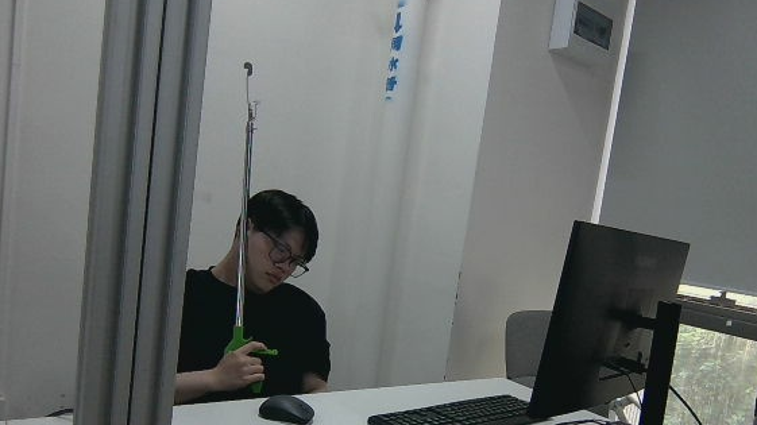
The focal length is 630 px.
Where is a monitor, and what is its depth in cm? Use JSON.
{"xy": [607, 343], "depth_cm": 108.5}
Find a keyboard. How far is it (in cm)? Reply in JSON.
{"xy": [470, 417], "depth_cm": 131.2}
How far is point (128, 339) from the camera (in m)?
0.432
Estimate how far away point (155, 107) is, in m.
0.417
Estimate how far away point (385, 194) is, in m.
2.517
